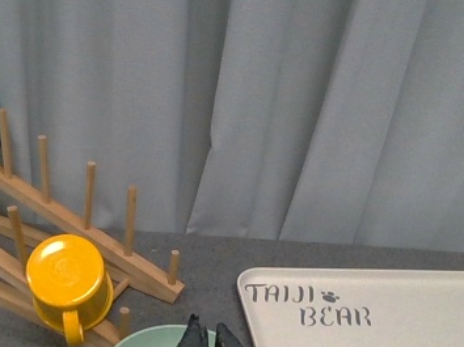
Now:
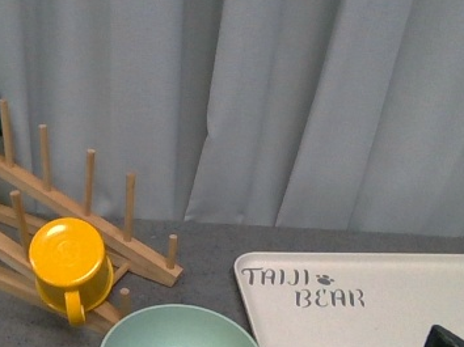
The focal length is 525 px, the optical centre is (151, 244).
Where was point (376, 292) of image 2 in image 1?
[383, 311]
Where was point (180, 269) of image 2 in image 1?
[181, 285]
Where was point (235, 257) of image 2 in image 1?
[238, 272]
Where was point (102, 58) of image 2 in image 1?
[104, 67]
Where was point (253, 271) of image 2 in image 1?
[256, 287]
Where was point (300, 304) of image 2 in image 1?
[305, 323]
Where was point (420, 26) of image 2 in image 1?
[430, 39]
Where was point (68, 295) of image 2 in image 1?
[66, 315]
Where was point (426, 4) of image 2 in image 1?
[437, 16]
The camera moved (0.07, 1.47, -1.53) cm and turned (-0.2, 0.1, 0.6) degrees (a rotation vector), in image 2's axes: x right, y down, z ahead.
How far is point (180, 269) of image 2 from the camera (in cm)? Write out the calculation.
In image 1: (181, 285)
Lens distortion: small
With the camera's turn undone = (181, 285) rotated by (0.2, -0.1, -0.6) degrees = (180, 283)
Shift in y = 283 - 269 = 14 px
Pixels from centre = 283 - 244 = 39 px
Depth = (focal length · move down - pixels from centre · move ahead) / shift = (525 · 1.47 - 39 · (-1.53)) / 14 = (771.75 - (-59.67)) / 14 = 831.42 / 14 = 59.4 cm
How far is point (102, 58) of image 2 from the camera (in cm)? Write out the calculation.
In image 1: (104, 67)
Lens distortion: small
With the camera's turn undone = (104, 67) rotated by (0.2, -0.1, -0.6) degrees = (101, 65)
Shift in y = 65 - 58 = 7 px, too small to triangulate
Depth ≈ 60.6 cm
